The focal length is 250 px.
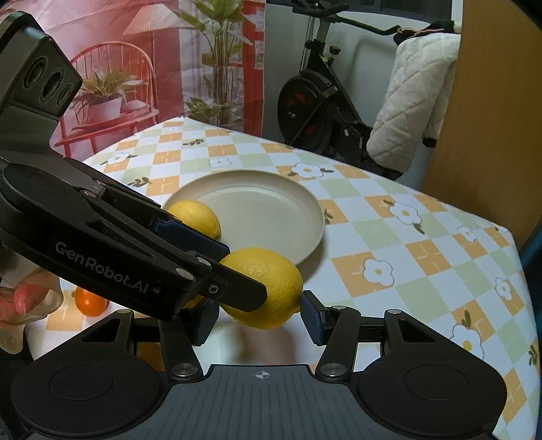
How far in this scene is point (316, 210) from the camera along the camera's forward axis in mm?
302

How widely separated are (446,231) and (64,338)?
523 mm

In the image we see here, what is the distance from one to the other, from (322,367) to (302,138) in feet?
4.65

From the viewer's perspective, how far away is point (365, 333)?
0.09 meters

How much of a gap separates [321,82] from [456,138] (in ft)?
2.73

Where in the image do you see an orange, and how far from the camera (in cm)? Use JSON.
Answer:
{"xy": [88, 301], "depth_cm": 19.6}

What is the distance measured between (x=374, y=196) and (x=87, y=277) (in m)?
0.40

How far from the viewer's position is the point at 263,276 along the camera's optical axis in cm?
14.5

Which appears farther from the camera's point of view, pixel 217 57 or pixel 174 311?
pixel 217 57

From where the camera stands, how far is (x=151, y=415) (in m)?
0.04

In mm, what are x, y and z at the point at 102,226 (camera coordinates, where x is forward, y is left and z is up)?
(75, 55, 4)

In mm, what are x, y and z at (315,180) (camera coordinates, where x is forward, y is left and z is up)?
(400, -91, 91)

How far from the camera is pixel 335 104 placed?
1.05 metres

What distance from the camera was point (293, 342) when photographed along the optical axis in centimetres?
20.6

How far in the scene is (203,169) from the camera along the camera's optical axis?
1.383 feet

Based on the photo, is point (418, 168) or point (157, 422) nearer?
point (157, 422)

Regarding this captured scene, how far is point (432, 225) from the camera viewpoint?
32.5 centimetres

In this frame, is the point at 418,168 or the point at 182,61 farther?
the point at 418,168
